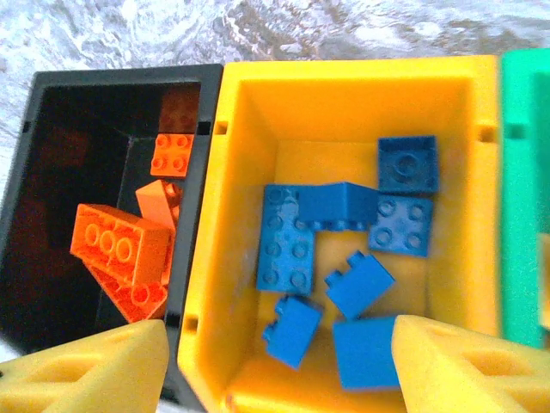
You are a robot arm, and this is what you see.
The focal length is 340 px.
**Camera distance of the black bin at (26,172)?**
around 18.6 cm

**For a straight-on approach to the black bin at (26,172), what lateral and vertical repositioning does the gripper need first?**
14.0 cm to the left, then 1.0 cm up

**What's the approach distance from the fingertips to the green bin at (520,198)?**
around 4.1 cm

**how far do I still have to push forward to be even with the yellow bin at (344,95)**
around 9.8 cm

**Looking at the image, does the green bin at (520,198) sit to the right of the end effector?**
yes

**Operator check: the yellow bin at (344,95) left or right of TCP?**
right

**Relative to the claw's center line in the wrist camera, how far up or down is the yellow bin at (344,95)?**
5.2 cm up

